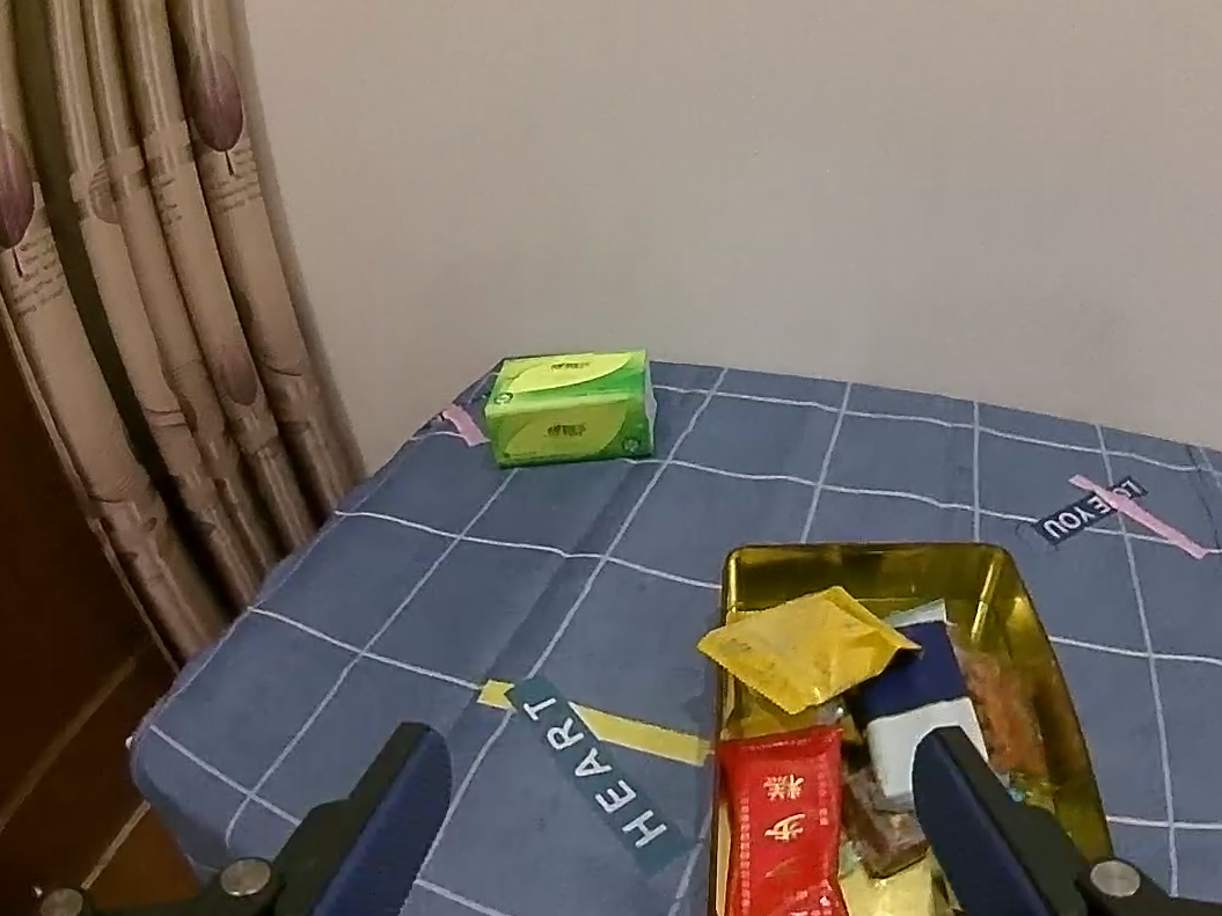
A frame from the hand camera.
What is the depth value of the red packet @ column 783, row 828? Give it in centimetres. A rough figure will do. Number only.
30

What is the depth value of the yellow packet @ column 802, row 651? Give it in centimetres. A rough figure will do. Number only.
33

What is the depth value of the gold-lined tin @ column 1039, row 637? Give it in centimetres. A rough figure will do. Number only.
35

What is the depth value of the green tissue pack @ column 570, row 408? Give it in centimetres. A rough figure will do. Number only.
56

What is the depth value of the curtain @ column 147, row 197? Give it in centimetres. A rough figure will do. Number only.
60

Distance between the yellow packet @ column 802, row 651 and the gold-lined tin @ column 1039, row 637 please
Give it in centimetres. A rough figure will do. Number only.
14

